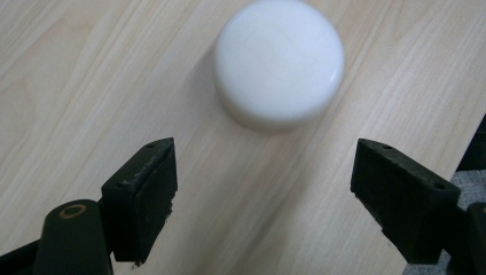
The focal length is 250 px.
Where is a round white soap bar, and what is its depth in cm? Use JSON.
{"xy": [279, 54], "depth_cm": 11.5}
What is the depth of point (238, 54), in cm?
11.6
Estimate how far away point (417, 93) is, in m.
0.152
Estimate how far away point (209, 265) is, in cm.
14.2
